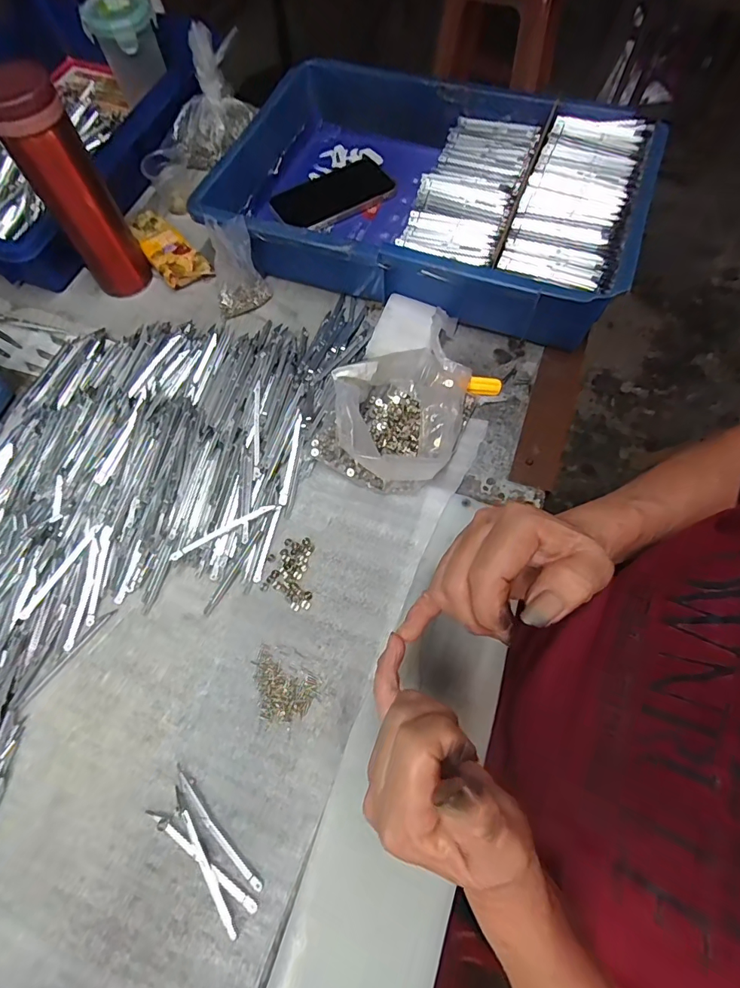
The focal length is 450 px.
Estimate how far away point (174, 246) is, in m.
0.50
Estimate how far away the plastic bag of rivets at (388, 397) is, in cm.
39.0
